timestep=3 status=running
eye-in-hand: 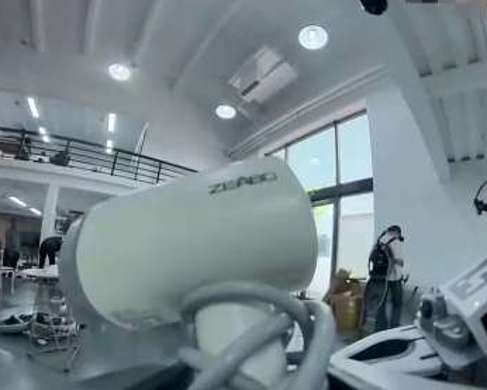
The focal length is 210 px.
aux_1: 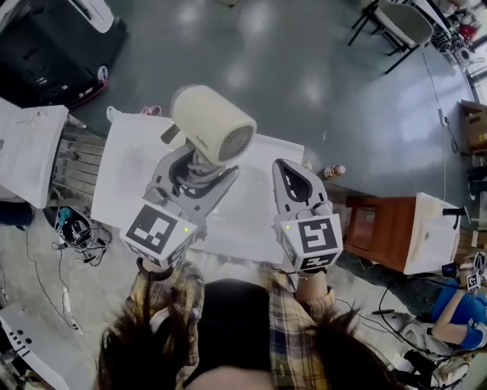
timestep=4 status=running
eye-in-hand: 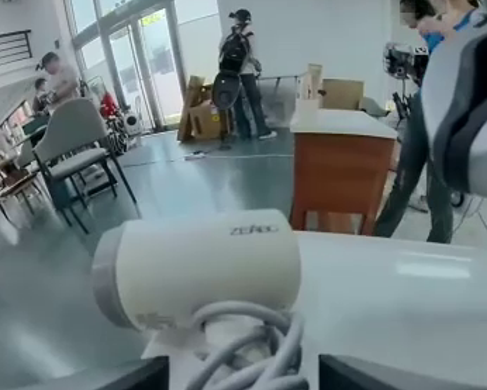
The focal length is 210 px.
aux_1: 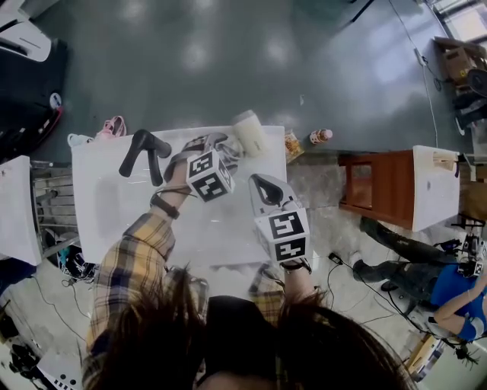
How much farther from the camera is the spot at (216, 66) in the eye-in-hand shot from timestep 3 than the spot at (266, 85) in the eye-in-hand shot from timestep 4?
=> 8.3 feet
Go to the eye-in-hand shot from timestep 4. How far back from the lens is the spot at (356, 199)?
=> about 2.8 feet
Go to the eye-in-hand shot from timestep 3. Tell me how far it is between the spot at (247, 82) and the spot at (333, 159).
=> about 8.4 feet
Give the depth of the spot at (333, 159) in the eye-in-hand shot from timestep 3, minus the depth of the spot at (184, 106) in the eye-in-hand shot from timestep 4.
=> 5.9 feet
